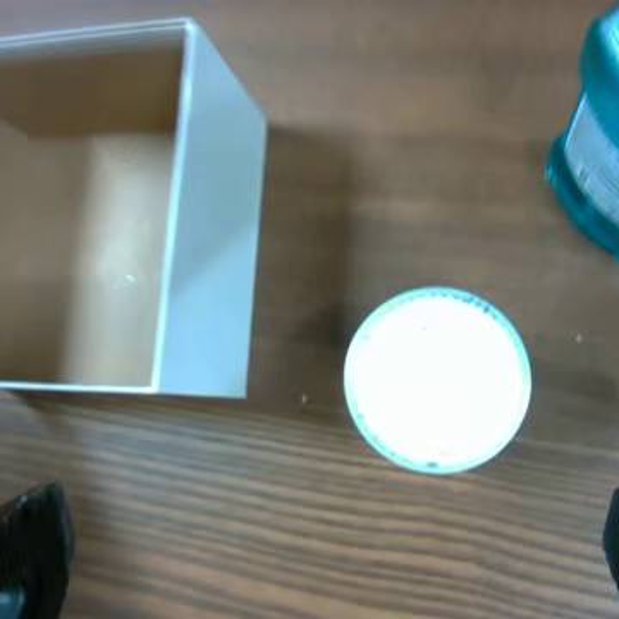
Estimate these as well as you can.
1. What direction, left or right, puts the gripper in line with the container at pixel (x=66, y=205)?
Should be left.
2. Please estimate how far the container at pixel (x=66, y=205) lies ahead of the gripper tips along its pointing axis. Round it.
The container at pixel (x=66, y=205): 32 cm.
